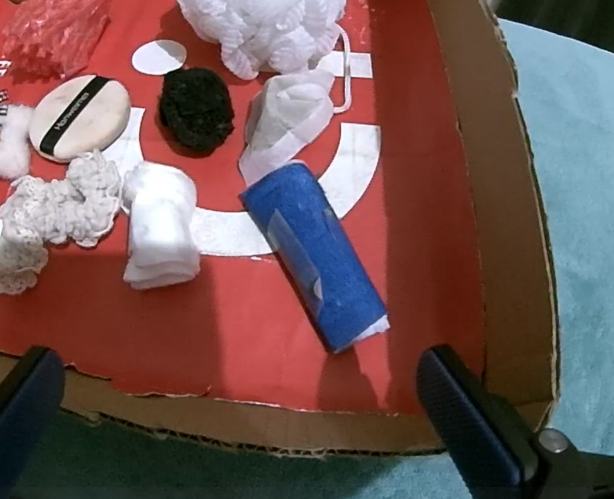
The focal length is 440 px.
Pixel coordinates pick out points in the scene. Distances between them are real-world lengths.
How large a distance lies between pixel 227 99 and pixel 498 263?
0.414 ft

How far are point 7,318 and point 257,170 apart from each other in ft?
0.420

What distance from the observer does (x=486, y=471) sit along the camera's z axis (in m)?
0.075

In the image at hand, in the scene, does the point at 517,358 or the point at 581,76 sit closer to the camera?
the point at 517,358

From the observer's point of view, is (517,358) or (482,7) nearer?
(517,358)

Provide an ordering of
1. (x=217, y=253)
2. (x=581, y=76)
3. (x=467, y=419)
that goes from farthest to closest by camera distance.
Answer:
(x=581, y=76), (x=217, y=253), (x=467, y=419)

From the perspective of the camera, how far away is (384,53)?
22.6 centimetres

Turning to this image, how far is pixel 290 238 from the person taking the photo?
165mm

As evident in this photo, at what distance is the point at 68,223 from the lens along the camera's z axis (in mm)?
149

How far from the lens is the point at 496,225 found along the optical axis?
0.440 ft

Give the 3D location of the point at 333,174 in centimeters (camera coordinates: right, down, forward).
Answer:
(1.2, -3.4, 19.3)

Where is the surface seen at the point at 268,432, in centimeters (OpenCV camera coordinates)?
(-1.0, 5.3, 11.8)

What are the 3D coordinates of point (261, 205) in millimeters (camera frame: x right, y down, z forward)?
(-18, -18, 173)

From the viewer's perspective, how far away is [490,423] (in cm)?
7.8

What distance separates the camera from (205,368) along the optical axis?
0.153 metres

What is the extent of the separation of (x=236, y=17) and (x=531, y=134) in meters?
0.171

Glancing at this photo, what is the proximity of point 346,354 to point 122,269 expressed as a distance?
0.315 feet

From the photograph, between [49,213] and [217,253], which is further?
[217,253]

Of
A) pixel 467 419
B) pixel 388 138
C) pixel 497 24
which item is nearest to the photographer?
pixel 467 419

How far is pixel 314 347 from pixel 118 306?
0.079 metres

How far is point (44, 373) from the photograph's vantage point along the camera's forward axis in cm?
8.4

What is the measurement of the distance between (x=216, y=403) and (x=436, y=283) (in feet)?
0.304

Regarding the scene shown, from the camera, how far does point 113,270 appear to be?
0.165 m
